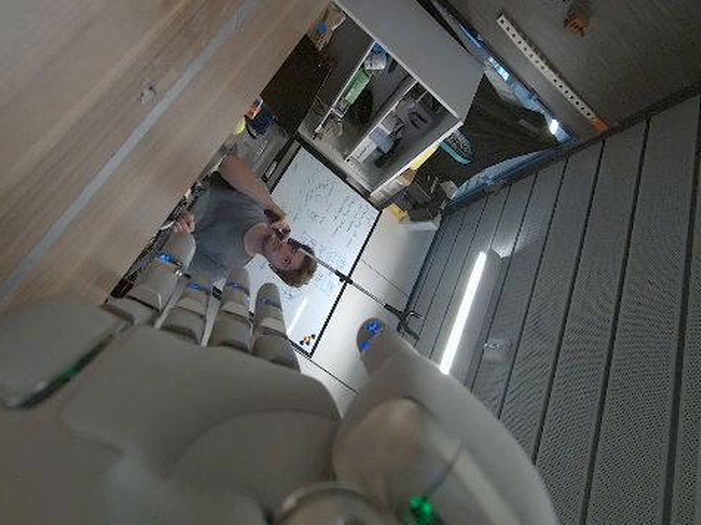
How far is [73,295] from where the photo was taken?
319 mm

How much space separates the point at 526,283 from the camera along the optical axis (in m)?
2.112

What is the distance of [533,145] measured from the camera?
243.5cm

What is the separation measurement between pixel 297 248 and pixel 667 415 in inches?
56.41

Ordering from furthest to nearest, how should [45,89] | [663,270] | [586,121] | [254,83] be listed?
[586,121]
[663,270]
[254,83]
[45,89]

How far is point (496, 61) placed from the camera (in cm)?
214.2

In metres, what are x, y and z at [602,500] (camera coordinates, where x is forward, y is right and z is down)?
(1.269, 0.853, 0.762)

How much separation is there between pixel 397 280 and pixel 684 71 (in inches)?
72.42

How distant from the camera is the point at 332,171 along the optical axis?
2538mm

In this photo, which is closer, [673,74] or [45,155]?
[45,155]

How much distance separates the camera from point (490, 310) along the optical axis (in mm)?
2211

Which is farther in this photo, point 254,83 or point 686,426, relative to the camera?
point 686,426

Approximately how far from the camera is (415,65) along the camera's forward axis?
188.1cm

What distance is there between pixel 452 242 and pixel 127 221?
2.851m

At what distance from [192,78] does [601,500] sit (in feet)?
5.502

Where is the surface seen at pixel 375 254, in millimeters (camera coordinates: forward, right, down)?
(2797, 190, -61)

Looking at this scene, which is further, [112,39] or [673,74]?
[673,74]

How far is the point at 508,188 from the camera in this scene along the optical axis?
2815 millimetres

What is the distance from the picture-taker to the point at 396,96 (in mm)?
2212

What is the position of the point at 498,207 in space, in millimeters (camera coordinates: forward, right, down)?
(2790, 1122, -396)

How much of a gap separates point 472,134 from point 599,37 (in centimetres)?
76.8

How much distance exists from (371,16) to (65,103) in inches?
77.23

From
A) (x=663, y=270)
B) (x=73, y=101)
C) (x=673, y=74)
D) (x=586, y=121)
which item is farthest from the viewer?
(x=586, y=121)
